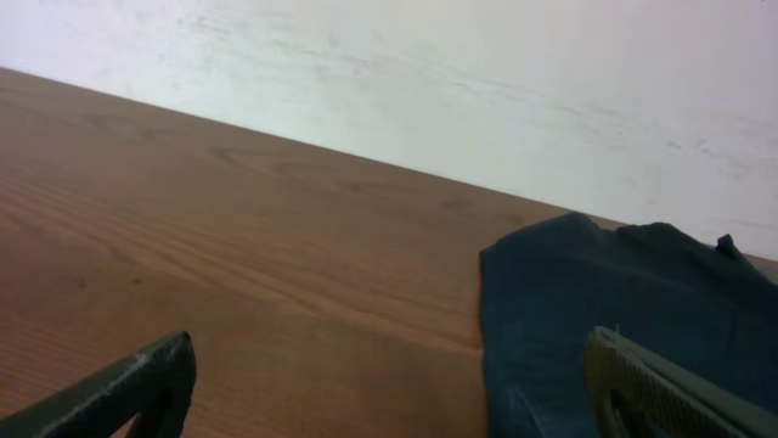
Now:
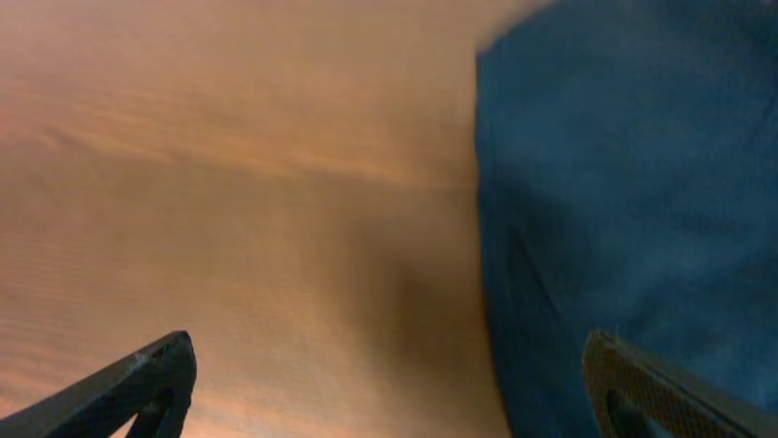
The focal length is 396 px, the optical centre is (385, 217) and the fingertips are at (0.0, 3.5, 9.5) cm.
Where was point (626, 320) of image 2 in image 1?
out of view
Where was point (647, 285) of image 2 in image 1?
out of view
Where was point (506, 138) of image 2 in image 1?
[508, 316]
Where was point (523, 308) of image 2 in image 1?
out of view
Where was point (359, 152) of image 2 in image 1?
[375, 307]
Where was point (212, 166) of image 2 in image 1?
[240, 292]
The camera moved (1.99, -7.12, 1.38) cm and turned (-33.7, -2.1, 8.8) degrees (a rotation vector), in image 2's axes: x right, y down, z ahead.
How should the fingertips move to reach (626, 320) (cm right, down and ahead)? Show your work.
In image 1: out of view, so can't triangulate
Estimated depth ≈ 25.1 cm
Right of the camera ≈ 15.5 cm
Down from the camera ≈ 6.6 cm
Offset = (right, down, depth) - fingertips = (15.5, 6.6, 25.1) - (0.0, 3.5, 9.5) = (15.5, 3.1, 15.6) cm
Is that point where the fingertips would close? no
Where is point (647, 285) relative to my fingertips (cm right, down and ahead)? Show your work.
In image 1: out of view, so can't triangulate
Estimated depth ≈ 25.8 cm
Right of the camera ≈ 17.3 cm
Down from the camera ≈ 4.5 cm
Offset = (right, down, depth) - fingertips = (17.3, 4.5, 25.8) - (0.0, 3.5, 9.5) = (17.3, 1.0, 16.3) cm
Is that point where the fingertips would close? no
